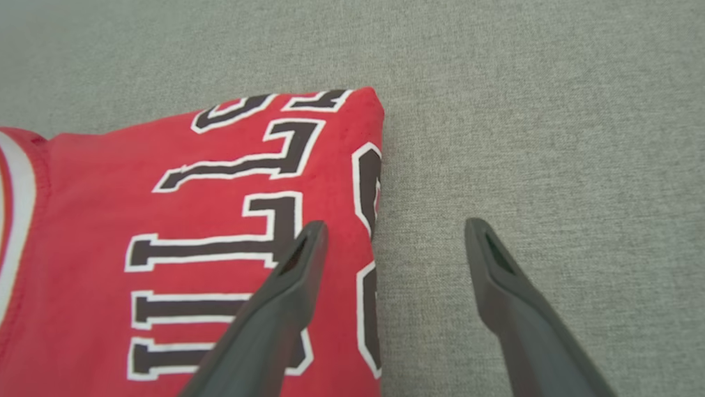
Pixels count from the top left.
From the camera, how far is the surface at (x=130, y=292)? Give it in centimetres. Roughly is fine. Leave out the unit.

12

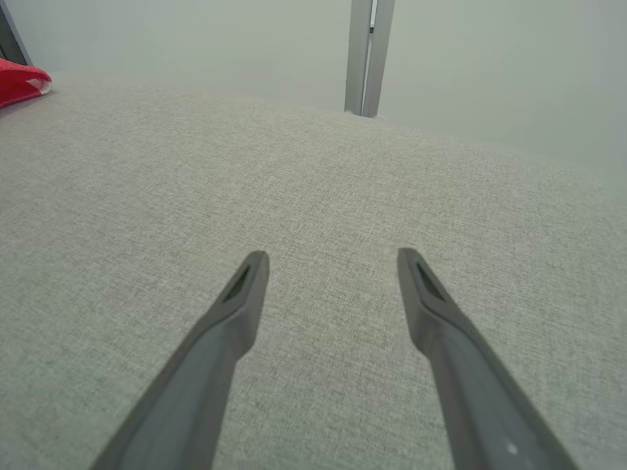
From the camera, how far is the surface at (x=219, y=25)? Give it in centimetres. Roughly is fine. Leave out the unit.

68

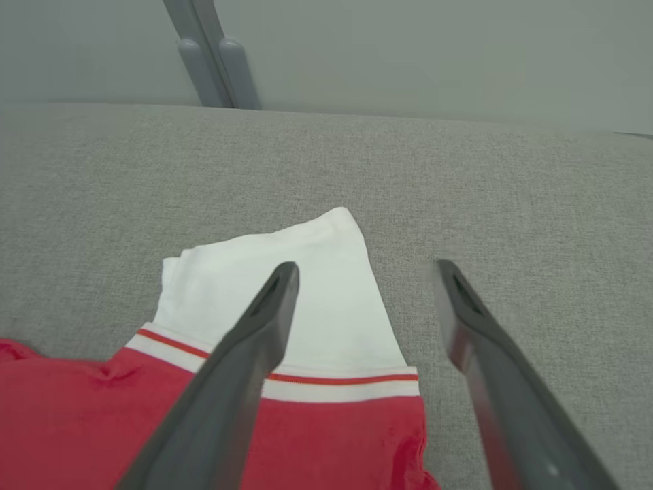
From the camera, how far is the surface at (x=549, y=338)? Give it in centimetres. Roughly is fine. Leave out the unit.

20

